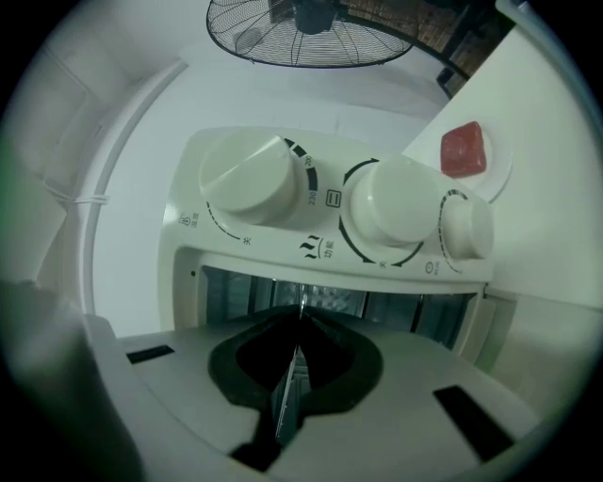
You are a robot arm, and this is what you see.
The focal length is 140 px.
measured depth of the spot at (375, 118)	15 inches
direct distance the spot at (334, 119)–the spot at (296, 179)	20 inches
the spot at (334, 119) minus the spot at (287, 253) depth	13 inches
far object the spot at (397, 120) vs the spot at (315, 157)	The spot at (397, 120)
